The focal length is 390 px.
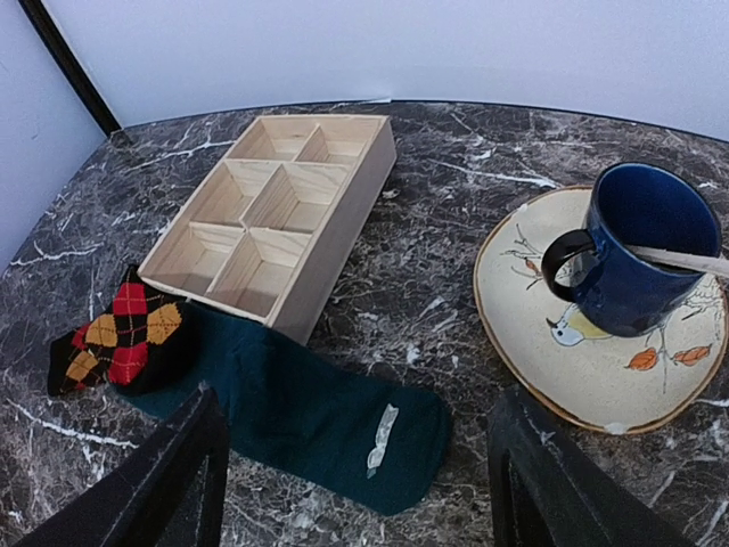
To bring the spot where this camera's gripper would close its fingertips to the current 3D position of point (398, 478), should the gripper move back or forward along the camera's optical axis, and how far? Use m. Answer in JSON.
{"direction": "forward", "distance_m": 0.138}

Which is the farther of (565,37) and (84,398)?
(565,37)

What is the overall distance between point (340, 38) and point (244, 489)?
49.7cm

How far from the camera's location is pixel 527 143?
1.213ft

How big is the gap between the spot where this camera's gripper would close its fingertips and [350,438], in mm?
175

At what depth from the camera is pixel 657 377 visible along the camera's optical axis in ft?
0.658

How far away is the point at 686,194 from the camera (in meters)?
0.185

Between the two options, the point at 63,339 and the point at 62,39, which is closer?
the point at 63,339

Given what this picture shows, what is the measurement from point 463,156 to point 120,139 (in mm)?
646

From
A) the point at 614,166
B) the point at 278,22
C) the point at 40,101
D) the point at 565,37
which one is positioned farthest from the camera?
the point at 40,101

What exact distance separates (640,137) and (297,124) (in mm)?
389

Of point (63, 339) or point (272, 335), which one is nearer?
point (272, 335)

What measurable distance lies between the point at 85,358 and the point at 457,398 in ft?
1.158

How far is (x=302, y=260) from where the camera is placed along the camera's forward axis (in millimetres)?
272

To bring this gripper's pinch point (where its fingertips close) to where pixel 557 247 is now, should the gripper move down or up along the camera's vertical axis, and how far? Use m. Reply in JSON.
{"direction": "up", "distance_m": 0.044}

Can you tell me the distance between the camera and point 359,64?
0.464 m

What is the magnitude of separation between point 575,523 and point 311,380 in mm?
204

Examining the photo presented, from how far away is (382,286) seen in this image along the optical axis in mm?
310

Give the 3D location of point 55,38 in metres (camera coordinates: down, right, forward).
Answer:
(-0.463, -0.584, 0.512)

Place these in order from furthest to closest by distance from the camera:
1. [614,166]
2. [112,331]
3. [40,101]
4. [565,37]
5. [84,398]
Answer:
[40,101] > [565,37] > [84,398] > [112,331] > [614,166]

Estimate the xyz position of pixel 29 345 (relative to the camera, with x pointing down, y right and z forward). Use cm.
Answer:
(9.2, -41.7, 37.7)

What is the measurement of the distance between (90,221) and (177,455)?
0.569 metres

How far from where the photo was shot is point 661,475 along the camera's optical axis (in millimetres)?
173

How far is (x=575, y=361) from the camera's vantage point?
22.7 centimetres

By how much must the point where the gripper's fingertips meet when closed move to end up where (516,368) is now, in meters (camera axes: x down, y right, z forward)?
(0.027, 0.098, 0.138)

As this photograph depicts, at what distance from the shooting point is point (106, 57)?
0.553 m

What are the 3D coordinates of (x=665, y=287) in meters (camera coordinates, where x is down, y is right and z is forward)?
(0.007, 0.170, 0.166)
